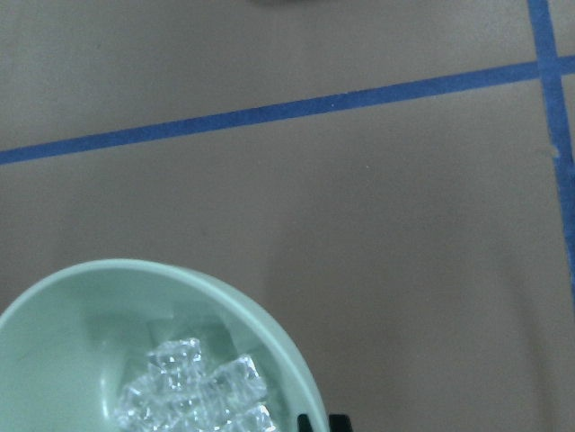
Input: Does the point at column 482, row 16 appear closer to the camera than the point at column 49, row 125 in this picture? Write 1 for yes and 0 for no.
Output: 1
